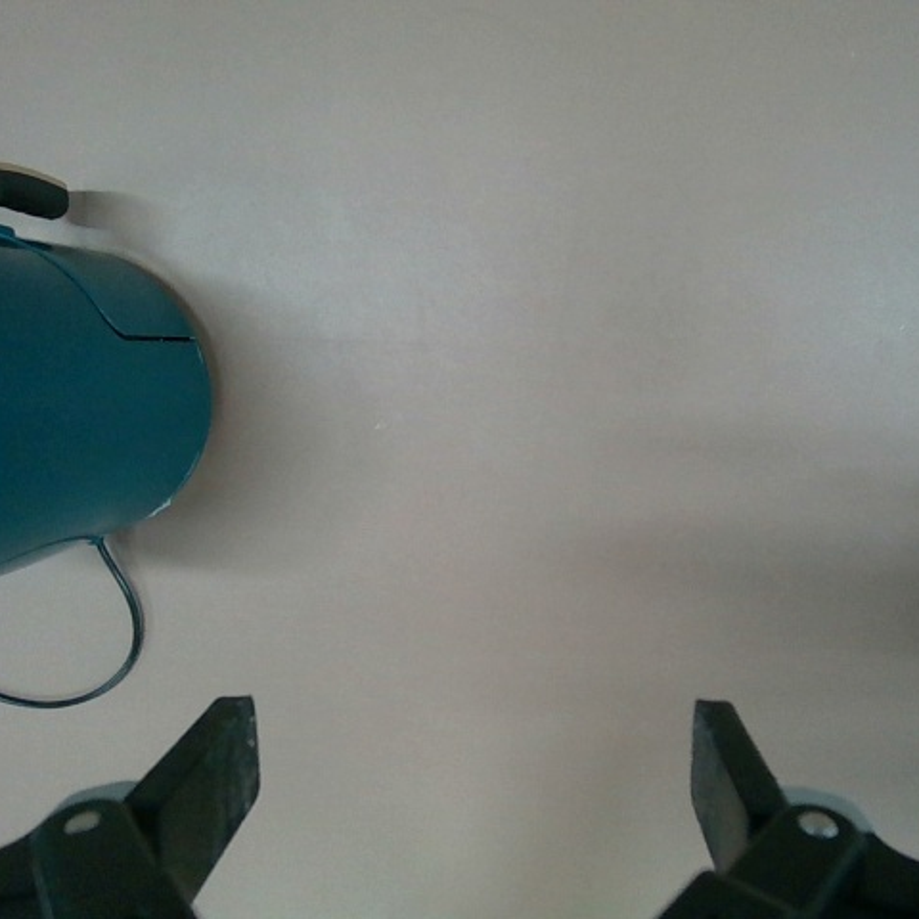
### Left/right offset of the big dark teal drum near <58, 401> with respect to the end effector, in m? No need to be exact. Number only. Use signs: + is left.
+0.25

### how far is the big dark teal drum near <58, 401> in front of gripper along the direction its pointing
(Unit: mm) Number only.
259

